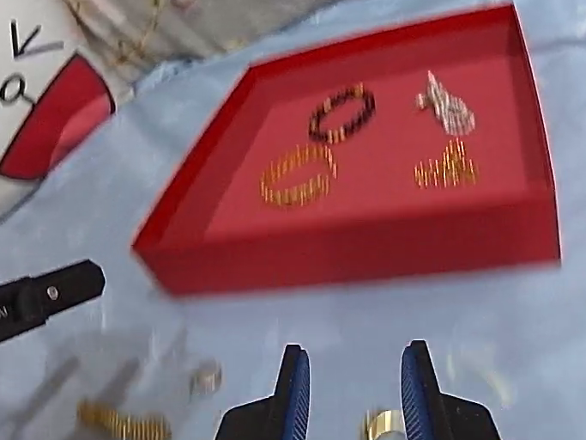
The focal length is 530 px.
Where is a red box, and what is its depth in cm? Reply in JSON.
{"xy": [490, 70], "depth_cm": 40.7}
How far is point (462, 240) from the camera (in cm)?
24.8
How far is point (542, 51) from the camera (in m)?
0.40
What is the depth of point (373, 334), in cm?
26.0
